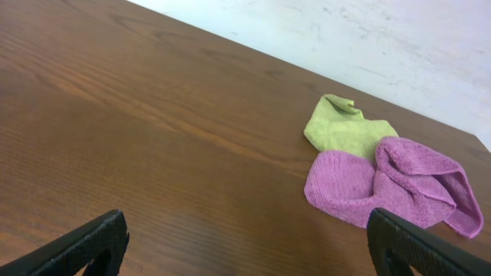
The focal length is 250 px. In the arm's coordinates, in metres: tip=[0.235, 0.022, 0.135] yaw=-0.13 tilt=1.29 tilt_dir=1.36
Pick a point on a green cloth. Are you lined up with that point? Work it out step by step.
Green cloth: pixel (338, 130)
Where the gripper would land if lowered vertically: below the picture
Error right in the picture ≈ 0.184 m
Error up in the picture ≈ 0.248 m
Picture right, in the arm's axes = (cos(yaw), sin(yaw)) = (cos(-0.13), sin(-0.13)) = (0.992, -0.130)
Picture up, in the arm's axes = (-sin(yaw), cos(yaw)) = (0.130, 0.992)
Move = error right × picture right + error up × picture up = 0.184 × (0.992, -0.130) + 0.248 × (0.130, 0.992) = (0.215, 0.222) m
Goal = tip + move = (0.235, 0.022) + (0.215, 0.222) = (0.450, 0.244) m
Length of the move = √(0.215² + 0.222²) = 0.309 m
Lined up (within 0.02 m)? 0.309 ≥ 0.02, so no
